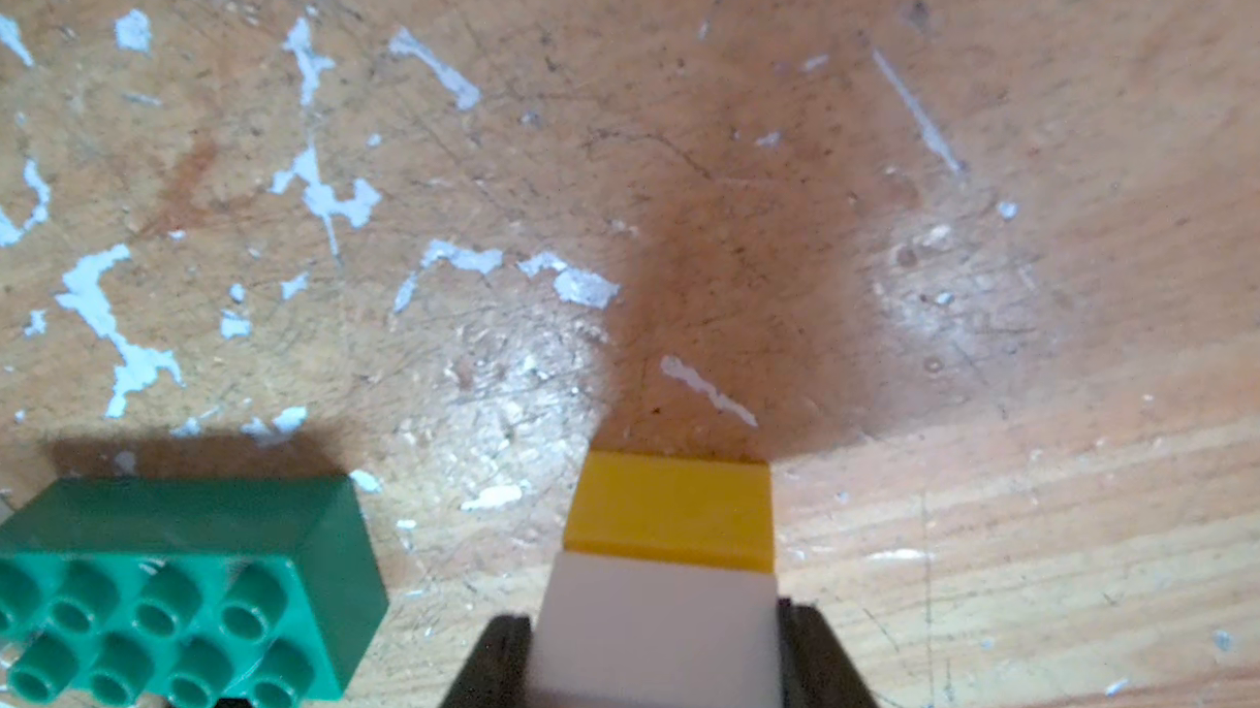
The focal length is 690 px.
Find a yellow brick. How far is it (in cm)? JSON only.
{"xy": [670, 511], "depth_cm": 10.7}
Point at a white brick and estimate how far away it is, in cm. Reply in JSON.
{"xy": [654, 656], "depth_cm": 8.5}
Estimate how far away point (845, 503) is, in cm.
11.8
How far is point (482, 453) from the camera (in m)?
0.124
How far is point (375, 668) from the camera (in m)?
0.148
